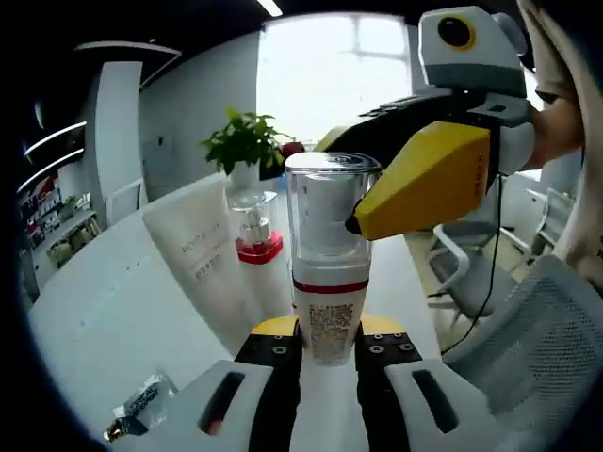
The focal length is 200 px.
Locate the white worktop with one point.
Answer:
(104, 311)

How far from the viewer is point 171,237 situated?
0.081 metres

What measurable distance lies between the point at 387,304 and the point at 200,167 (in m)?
2.706

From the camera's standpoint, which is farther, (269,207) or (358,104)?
(358,104)

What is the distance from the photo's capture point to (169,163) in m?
2.115

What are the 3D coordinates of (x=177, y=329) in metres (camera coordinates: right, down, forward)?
(-0.198, 0.135, 0.197)

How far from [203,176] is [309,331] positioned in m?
2.752

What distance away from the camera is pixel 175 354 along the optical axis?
0.161 meters

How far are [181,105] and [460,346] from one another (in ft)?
10.445

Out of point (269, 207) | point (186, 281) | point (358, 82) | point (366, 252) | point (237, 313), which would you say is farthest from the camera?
point (358, 82)

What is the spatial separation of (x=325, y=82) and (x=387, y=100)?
0.699 metres

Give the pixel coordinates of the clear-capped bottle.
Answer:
(328, 282)

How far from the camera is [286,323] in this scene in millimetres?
98

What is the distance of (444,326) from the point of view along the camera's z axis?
0.862 m

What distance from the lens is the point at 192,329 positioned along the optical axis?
20.3cm

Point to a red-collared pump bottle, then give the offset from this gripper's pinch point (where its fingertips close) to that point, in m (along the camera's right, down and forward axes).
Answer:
(256, 247), offset (-0.047, -0.038, 0.023)

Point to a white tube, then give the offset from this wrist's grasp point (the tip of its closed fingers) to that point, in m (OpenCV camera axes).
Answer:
[193,250], offset (-0.068, -0.040, -0.030)

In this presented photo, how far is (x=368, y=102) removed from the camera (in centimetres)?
177.8

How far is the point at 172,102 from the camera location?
1.747 meters

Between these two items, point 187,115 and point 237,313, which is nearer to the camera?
point 237,313

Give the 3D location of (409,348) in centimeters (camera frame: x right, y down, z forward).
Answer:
(3.7, 5.0, 6.8)
